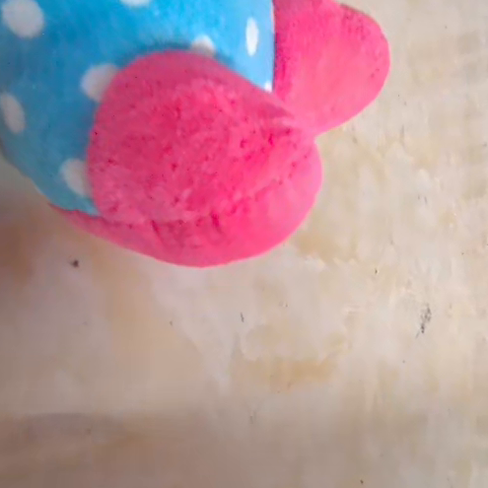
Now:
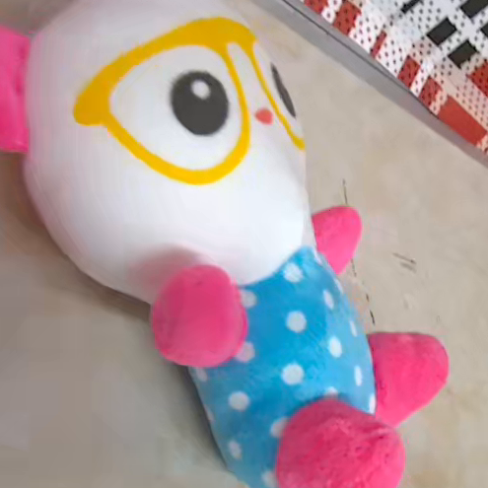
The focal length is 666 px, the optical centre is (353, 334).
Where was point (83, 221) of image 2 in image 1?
out of view
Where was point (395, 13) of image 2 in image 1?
out of view
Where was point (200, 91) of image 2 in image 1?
out of view
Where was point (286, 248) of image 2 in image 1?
out of view
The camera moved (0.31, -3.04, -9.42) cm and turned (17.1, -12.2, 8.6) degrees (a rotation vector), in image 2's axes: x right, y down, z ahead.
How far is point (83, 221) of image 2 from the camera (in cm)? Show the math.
Same point in image 1: out of view, so can't triangulate
Estimated depth ~ 21.1 cm
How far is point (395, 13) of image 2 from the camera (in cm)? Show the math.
Same point in image 1: out of view, so can't triangulate
Estimated depth ~ 53.7 cm
